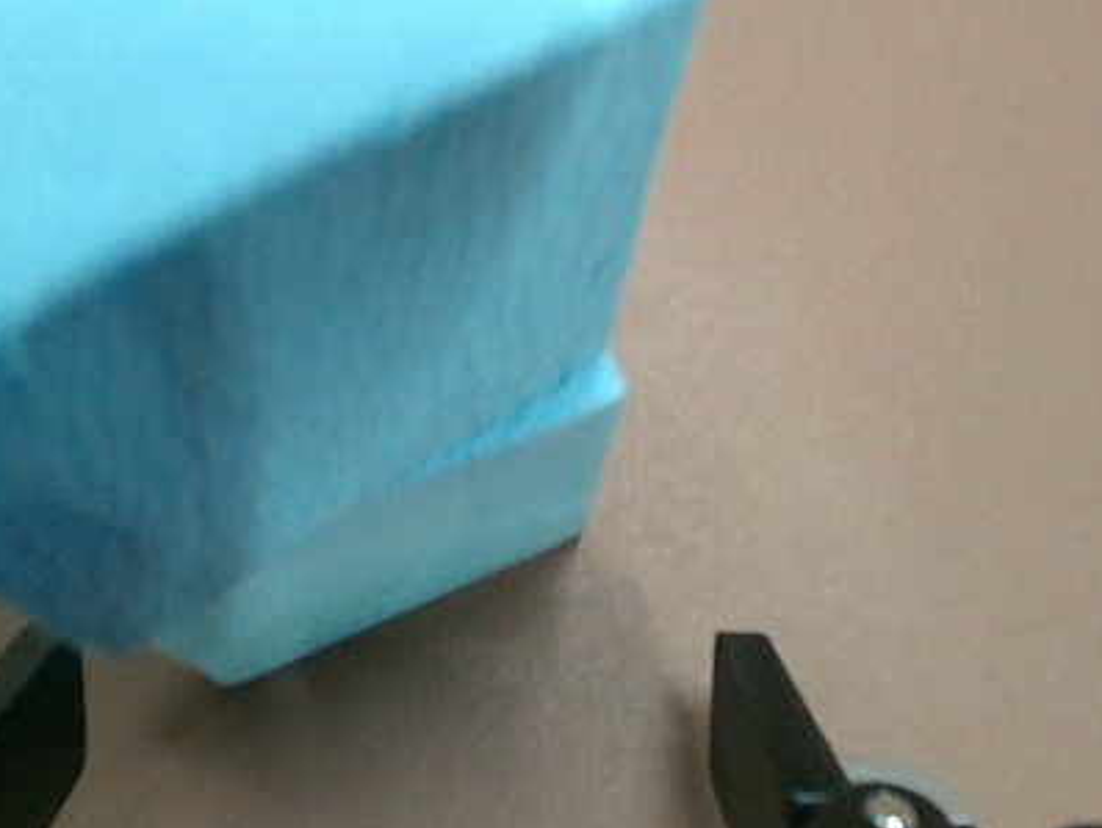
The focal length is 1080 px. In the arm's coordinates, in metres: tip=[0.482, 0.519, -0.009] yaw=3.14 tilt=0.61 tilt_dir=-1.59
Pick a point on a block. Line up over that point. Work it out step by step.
Block: pixel (134, 59)
Spot straight below the gripper: (407, 654)
Gap right in the image ≈ -0.010 m
Gap up in the image ≈ 0.016 m
Image right, in the arm's axes = (cos(yaw), sin(yaw)) = (cos(3.14), sin(3.14)) = (-1.000, 0.002)
Image up, in the arm's axes = (-sin(yaw), cos(yaw)) = (-0.002, -1.000)
Move = gap right · image right + gap up · image up = -0.010 · (-1.000, 0.002) + 0.016 · (-0.002, -1.000) = (0.010, -0.016) m
Goal = tip + move = (0.482, 0.519) + (0.010, -0.016) = (0.492, 0.503) m
Length of the move = √(0.010² + (-0.016)²) = 0.019 m
Lined up to begin with (within 0.02 m)? 0.019 < 0.02, so yes
